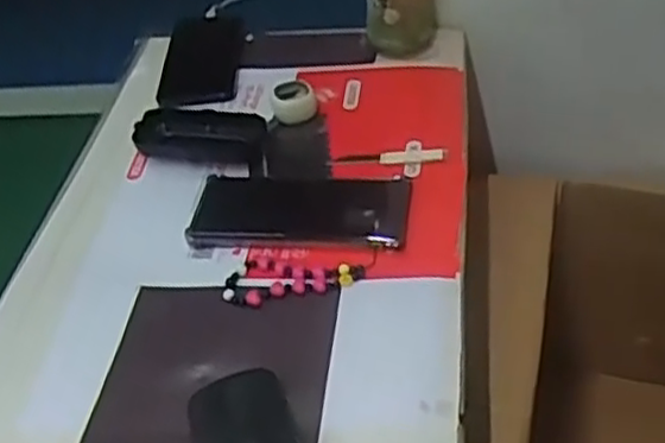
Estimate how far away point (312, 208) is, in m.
0.623
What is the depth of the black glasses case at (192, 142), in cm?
70.1
